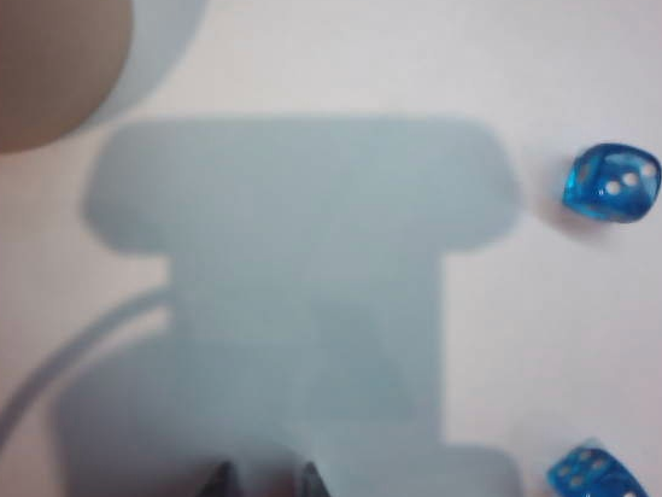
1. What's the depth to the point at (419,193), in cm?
11.0 cm.
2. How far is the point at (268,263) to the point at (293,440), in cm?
3.5 cm.
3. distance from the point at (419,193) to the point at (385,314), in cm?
2.5 cm.
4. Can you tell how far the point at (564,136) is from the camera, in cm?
11.2 cm.
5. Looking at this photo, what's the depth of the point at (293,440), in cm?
10.8 cm.
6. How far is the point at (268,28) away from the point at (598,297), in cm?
8.5 cm.
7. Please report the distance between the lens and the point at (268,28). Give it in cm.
11.0 cm.
